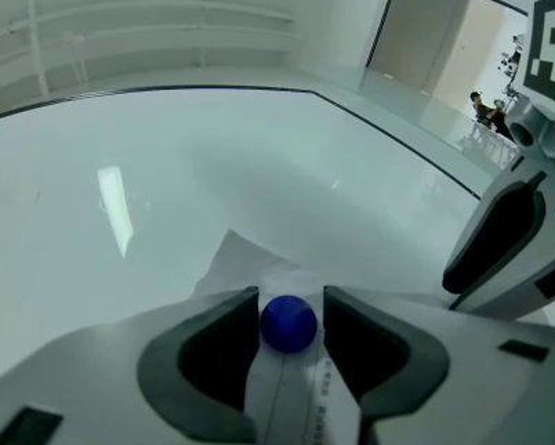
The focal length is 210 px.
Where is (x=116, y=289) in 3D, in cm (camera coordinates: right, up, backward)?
(-8.3, -3.8, -9.5)

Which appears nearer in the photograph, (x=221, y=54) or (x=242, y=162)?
(x=242, y=162)

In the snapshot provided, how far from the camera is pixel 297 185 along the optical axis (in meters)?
0.192

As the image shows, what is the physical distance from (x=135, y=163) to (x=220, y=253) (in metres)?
0.114

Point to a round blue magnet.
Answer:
[290, 324]

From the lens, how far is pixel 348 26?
1226mm

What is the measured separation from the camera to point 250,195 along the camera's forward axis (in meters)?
0.168

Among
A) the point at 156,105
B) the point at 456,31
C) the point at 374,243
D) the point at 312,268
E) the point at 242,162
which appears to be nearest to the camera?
the point at 312,268

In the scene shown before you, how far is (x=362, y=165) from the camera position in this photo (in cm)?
25.8

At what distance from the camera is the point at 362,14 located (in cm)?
108.5

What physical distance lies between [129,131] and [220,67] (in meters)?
1.918

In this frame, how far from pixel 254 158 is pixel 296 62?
7.464ft

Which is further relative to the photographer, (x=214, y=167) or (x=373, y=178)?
(x=373, y=178)

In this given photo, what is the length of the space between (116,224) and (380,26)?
193.4cm

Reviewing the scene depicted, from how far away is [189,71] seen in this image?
4.390 feet

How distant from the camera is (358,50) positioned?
4.231ft

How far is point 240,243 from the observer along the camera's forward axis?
137mm

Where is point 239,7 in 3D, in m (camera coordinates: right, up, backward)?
(-0.372, 1.861, -1.237)
